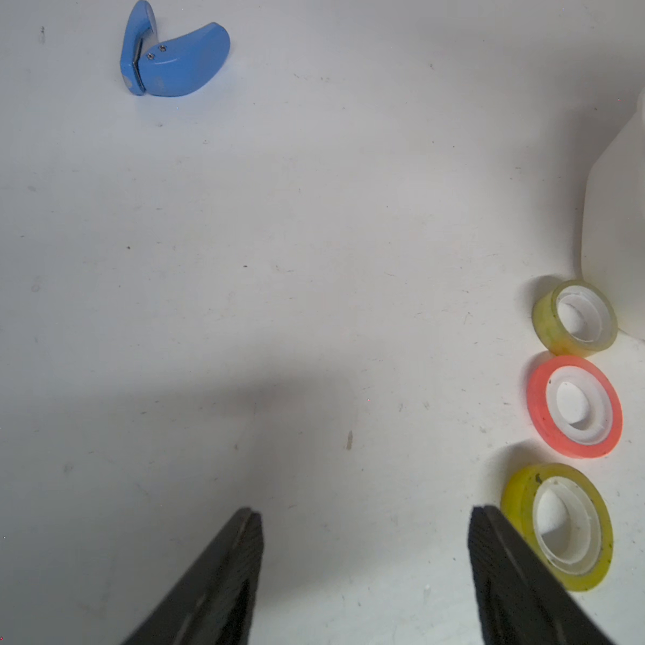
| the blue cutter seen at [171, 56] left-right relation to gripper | Left. |
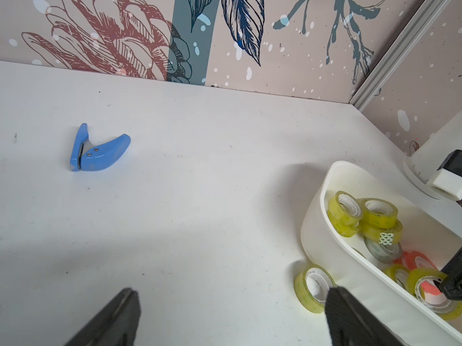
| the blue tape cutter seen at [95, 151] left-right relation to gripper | Left. |
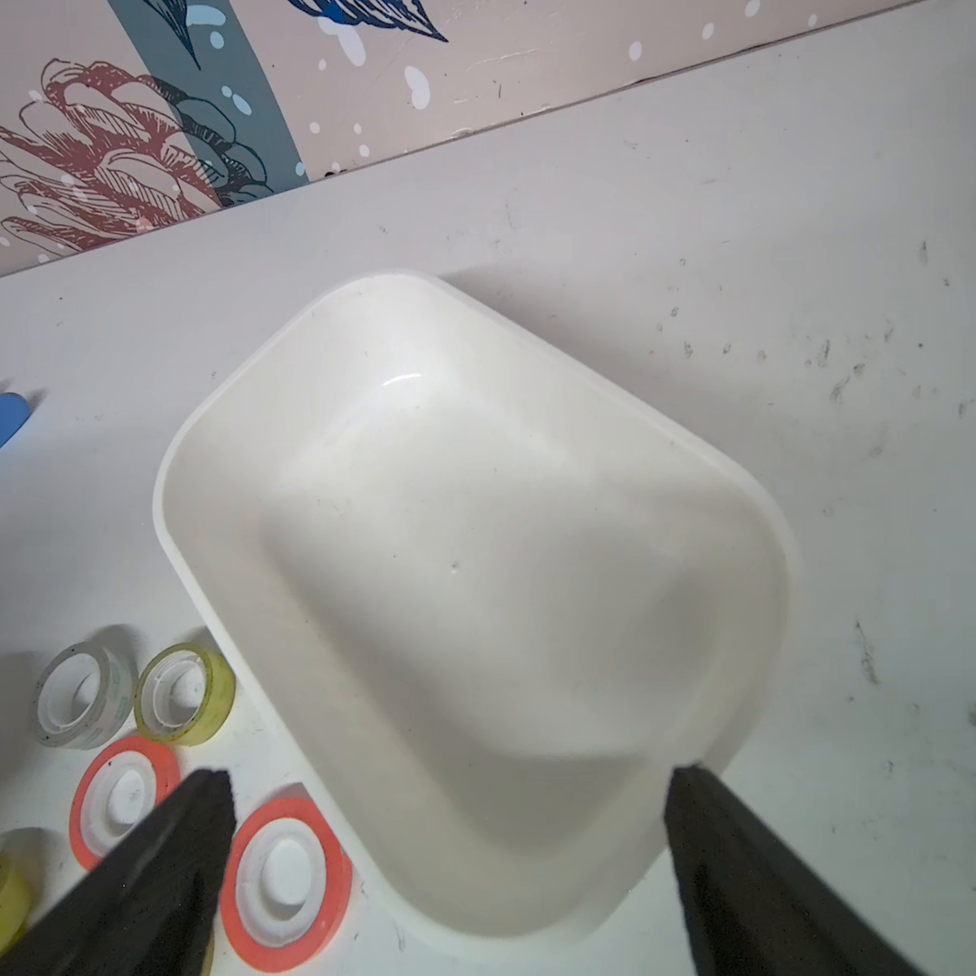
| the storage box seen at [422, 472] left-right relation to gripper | Left. |
